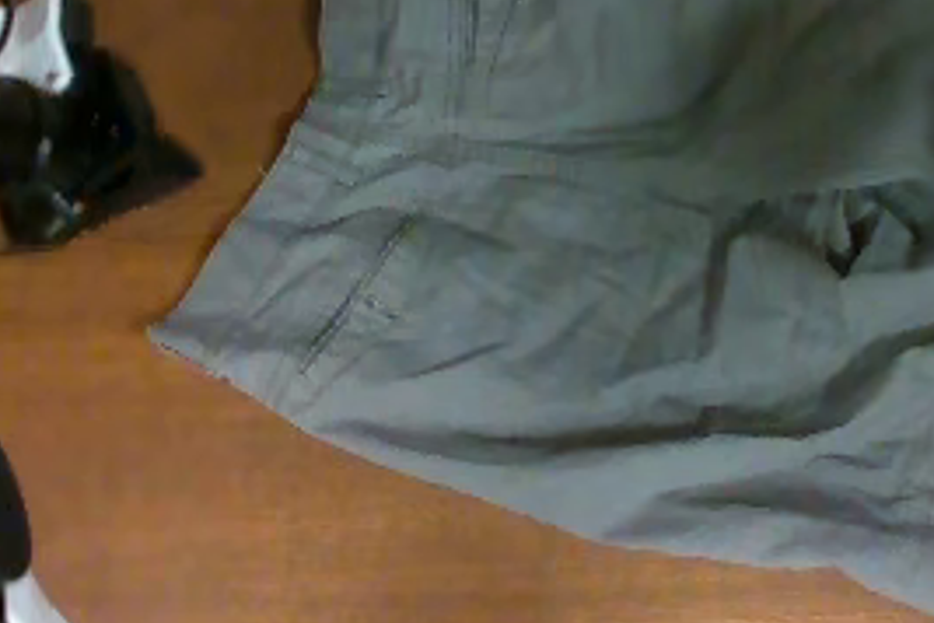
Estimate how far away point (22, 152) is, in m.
0.78
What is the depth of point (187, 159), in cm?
90.5
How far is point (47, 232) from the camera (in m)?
0.83
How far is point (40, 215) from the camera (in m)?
0.83
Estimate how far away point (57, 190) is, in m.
0.81
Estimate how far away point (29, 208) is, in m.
0.83
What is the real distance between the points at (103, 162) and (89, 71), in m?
0.05
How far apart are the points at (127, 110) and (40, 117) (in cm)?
4.3
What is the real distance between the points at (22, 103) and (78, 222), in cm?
8.1
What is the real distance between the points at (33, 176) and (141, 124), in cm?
5.8
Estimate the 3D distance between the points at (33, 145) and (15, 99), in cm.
2.4
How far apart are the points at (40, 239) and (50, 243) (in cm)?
0.6
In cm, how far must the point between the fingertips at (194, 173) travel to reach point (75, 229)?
9.2
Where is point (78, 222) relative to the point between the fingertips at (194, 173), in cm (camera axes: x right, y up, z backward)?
-3.6, -2.4, 8.3
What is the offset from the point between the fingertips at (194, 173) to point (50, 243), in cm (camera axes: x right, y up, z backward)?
-5.2, -3.5, 7.8
